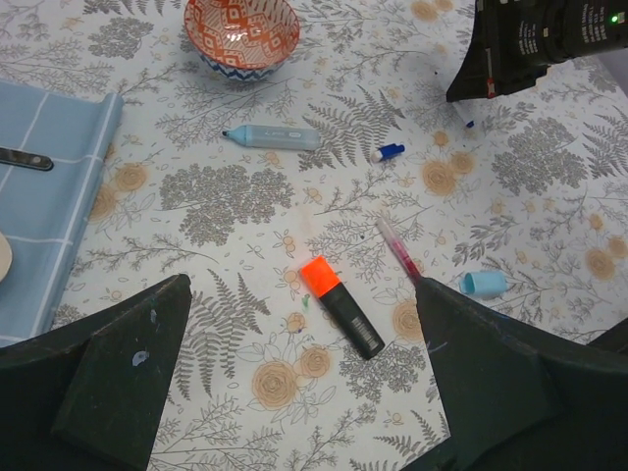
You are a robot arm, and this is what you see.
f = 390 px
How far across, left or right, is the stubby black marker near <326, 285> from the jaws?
right 1.9 centimeters

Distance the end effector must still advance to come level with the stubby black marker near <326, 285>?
about 11.5 centimeters

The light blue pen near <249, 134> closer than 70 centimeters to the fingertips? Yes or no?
yes

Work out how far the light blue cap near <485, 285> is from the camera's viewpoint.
about 39.0 centimeters

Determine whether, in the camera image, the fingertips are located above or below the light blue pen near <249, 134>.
below

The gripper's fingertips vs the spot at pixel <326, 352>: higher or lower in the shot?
higher

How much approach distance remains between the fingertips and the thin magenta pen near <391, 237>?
about 17.5 centimeters

